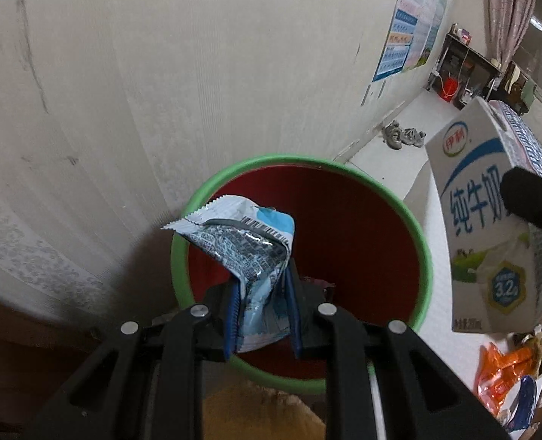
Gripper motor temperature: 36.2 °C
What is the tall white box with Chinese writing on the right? It is a printed carton with blue Chinese lettering and the number 12 on it.
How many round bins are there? Just one.
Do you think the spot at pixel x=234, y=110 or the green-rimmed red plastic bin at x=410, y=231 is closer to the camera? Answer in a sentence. For the spot at pixel x=234, y=110 versus the green-rimmed red plastic bin at x=410, y=231, closer to the camera is the green-rimmed red plastic bin at x=410, y=231.
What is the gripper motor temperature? The gripper motor temperature is 36.2 °C.
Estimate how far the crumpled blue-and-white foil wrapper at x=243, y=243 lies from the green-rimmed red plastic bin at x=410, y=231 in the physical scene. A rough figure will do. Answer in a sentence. From the green-rimmed red plastic bin at x=410, y=231 to the crumpled blue-and-white foil wrapper at x=243, y=243 it is 19 centimeters.
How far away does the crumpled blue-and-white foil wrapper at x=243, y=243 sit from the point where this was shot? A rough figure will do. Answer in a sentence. Relative to the camera, the crumpled blue-and-white foil wrapper at x=243, y=243 sits at a depth of 11 centimeters.
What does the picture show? A black gripper holds a crumpled blue-and-white wrapper over a round red bin with a green rim, beside a white surface with a carton and colourful packets.
